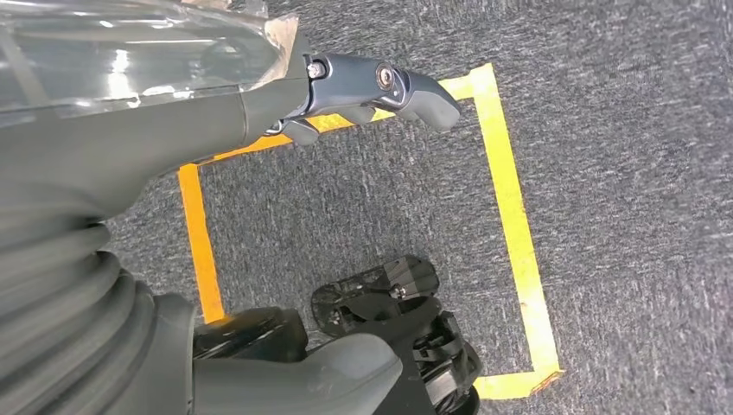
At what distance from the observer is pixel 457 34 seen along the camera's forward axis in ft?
1.620

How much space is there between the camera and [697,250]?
1.554 feet

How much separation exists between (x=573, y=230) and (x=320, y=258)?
341mm

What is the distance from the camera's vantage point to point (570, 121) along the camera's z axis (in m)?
0.484

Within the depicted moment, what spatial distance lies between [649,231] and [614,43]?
0.247 m

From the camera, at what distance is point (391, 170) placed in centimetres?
50.6

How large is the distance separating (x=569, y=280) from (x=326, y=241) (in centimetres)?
32.9

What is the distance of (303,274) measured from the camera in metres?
0.523

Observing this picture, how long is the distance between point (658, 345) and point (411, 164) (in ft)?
1.315

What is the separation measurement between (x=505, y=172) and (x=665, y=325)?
287mm

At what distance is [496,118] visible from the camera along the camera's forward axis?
1.618 feet

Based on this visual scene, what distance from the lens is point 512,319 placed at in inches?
19.65

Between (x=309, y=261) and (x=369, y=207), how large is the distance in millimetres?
113

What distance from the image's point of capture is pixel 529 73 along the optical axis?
0.487m

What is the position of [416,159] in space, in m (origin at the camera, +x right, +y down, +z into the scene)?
(0.066, -0.061, 0.503)

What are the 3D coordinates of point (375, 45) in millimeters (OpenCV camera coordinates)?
(12, -216, 504)

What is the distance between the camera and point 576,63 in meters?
0.480

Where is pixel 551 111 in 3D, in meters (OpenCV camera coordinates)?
(0.242, -0.123, 0.486)
